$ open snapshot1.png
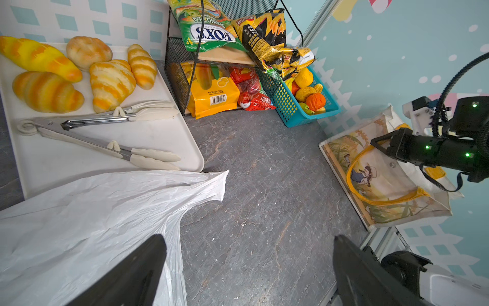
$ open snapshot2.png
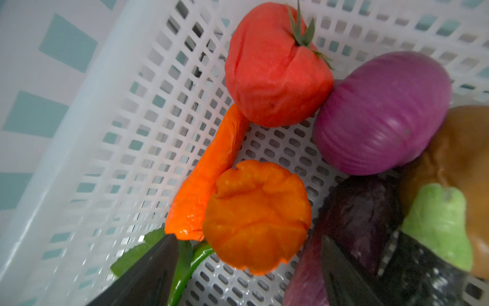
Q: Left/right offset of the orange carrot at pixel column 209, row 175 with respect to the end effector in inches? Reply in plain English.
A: 1.2 in left to line up with the orange carrot at pixel column 209, row 175.
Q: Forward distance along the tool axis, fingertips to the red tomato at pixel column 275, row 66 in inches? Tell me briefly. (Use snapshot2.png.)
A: 1.7 in from the fingertips.
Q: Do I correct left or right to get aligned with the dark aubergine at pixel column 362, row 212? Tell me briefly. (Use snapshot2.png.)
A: Right, that's it.
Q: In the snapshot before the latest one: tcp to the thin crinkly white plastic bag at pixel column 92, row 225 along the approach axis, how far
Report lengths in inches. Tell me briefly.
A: Close to 4.8 in.
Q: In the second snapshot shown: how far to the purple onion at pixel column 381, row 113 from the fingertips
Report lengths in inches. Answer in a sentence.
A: It measures 3.7 in.
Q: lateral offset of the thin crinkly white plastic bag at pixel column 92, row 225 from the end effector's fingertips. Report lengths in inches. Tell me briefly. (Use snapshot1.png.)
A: Probably 9.1 in left.
